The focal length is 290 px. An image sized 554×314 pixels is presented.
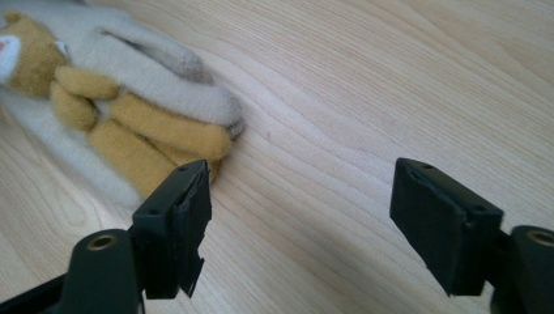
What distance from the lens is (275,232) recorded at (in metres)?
0.15

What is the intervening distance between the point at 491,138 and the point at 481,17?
0.09m

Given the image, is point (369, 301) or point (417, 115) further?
point (417, 115)

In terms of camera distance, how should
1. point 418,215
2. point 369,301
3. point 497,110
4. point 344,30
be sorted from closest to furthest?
point 418,215 < point 369,301 < point 497,110 < point 344,30

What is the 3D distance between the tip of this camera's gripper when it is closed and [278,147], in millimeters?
55

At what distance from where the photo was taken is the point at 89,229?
155mm

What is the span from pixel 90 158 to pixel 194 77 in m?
0.07

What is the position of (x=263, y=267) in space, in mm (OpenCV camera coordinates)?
(-7, 55, 142)

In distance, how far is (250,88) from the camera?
0.600 feet

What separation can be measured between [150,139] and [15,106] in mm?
84

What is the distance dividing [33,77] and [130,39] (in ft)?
0.17

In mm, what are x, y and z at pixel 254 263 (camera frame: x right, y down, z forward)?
(-11, 54, 143)

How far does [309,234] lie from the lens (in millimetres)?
146

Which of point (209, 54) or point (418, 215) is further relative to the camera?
point (209, 54)

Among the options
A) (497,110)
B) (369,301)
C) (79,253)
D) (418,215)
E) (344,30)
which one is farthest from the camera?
(344,30)

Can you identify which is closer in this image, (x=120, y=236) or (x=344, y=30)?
(x=120, y=236)

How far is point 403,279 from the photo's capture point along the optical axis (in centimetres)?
13.6

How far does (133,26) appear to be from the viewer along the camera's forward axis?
162 millimetres

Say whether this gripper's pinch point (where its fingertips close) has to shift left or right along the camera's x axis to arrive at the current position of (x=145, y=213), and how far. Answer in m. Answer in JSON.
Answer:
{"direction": "left", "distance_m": 0.039}

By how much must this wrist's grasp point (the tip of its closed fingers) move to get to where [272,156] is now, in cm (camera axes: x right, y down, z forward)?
(-1.1, -0.7, 5.1)

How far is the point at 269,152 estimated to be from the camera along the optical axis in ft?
0.54

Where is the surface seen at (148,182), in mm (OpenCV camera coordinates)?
(-67, 13, 148)

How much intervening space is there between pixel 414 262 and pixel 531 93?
0.400 feet

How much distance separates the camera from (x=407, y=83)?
174 millimetres

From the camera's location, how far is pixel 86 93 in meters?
0.14

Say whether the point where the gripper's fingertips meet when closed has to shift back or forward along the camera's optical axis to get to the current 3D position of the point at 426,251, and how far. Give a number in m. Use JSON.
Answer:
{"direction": "back", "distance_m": 0.034}

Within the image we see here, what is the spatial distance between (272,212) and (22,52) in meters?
0.15
